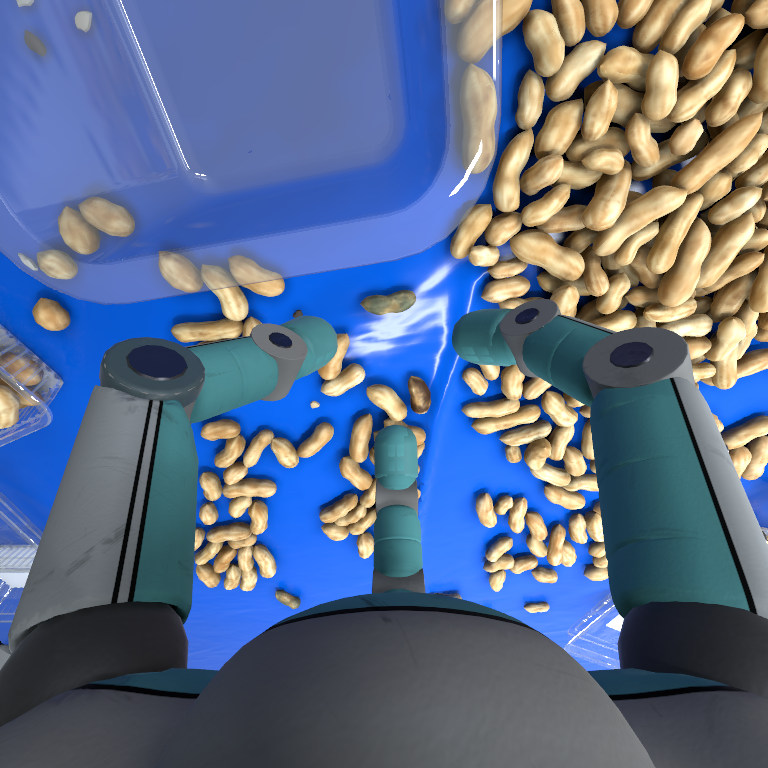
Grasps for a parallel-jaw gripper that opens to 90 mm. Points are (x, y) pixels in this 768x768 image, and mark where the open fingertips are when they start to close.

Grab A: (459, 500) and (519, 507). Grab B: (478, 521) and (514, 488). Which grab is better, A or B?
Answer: B

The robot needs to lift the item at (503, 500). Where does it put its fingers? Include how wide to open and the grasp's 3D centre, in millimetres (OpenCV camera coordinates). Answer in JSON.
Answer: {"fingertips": [[467, 526], [516, 478]], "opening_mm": 86, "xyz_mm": [110, 123, 378]}

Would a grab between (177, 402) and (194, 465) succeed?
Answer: No

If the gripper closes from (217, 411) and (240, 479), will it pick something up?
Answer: No

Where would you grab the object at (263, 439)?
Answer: [[259, 421], [300, 464]]

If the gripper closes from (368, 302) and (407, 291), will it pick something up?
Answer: No

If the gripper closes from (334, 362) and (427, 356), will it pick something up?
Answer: No

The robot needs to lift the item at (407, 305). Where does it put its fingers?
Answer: [[383, 275], [392, 323]]

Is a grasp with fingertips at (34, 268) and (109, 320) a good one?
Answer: No

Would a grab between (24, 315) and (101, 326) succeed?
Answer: Yes

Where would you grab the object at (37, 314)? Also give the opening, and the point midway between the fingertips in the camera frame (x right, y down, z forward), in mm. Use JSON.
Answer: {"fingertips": [[16, 299], [100, 319]], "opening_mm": 55, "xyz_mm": [-232, -53, 263]}

